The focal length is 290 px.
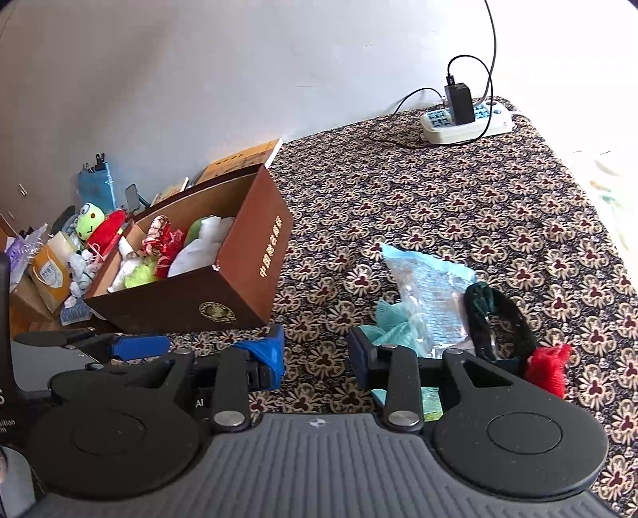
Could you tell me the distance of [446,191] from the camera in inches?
15.21

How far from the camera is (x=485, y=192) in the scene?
35.5cm

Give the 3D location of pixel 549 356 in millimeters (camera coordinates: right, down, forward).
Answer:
(171, 72, 162)

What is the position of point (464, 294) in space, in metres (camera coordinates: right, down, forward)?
(0.123, 0.030, 0.228)

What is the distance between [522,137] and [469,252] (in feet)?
0.96

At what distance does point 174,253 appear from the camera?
0.42 metres

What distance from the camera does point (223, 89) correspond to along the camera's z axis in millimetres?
655

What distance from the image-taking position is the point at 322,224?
445 millimetres

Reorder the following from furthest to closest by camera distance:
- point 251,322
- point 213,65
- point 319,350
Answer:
point 213,65, point 251,322, point 319,350

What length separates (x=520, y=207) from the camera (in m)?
0.31

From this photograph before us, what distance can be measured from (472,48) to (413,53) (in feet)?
0.47

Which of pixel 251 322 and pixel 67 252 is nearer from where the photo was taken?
pixel 251 322

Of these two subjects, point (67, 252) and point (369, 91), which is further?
point (67, 252)

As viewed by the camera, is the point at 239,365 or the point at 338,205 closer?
the point at 239,365

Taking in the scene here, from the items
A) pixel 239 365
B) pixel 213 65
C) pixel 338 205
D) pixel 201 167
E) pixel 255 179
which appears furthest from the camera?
pixel 201 167

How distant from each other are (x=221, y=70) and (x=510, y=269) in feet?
2.47

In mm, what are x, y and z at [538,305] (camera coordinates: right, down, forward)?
(214, 45, 229)

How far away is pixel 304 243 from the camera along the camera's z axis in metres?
0.43

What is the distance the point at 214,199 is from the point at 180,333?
8.97 inches

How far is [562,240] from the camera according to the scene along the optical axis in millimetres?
254

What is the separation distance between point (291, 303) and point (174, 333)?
7.88 inches

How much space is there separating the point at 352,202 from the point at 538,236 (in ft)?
0.90

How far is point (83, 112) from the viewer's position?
0.71 m
